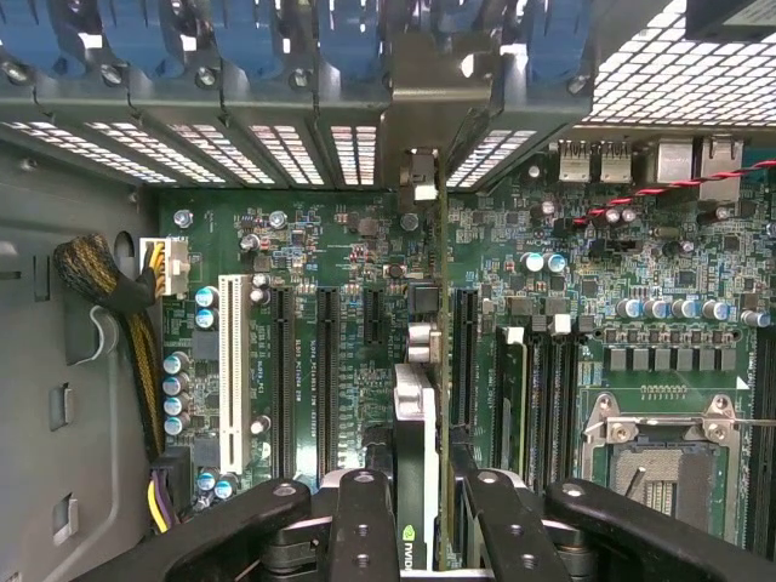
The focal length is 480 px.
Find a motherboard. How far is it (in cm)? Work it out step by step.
Pixel: (602, 334)
Edge pixels: (162, 320), (760, 357)
Span in pixels = √((760 − 162)² + (357 − 320)²) = 599 px
Actual span ≈ 27.8 cm
Depth = focal length × actual span ÷ span in pixels = 480 × 27.8 ÷ 599 = 22.3 cm
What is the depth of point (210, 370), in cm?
21.4
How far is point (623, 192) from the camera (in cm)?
21.2
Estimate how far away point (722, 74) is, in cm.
13.4
